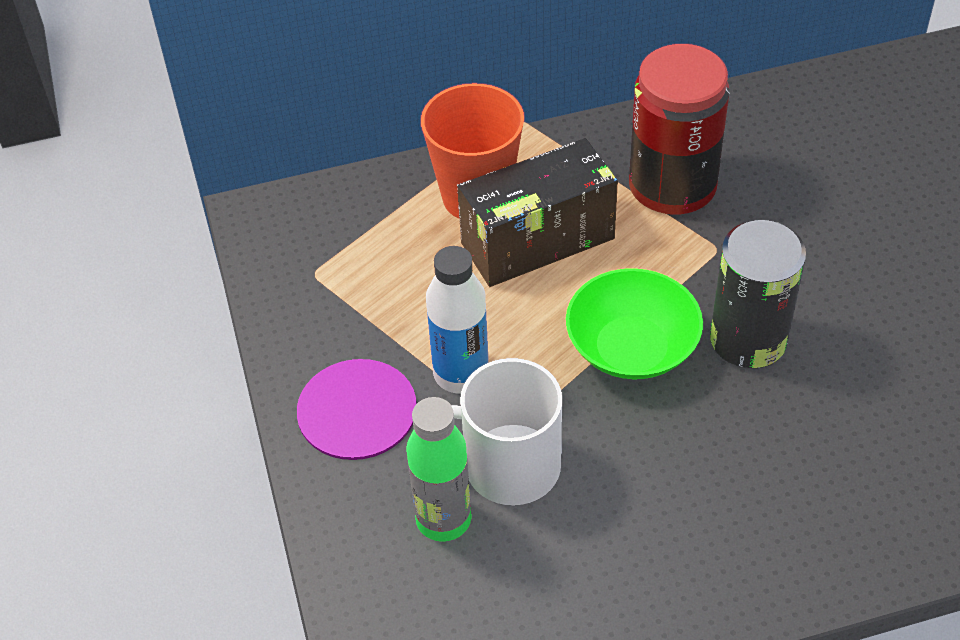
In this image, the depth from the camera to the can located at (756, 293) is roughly 1.18 metres.
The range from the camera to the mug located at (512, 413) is 1.21 metres.
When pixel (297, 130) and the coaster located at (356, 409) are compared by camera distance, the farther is pixel (297, 130).
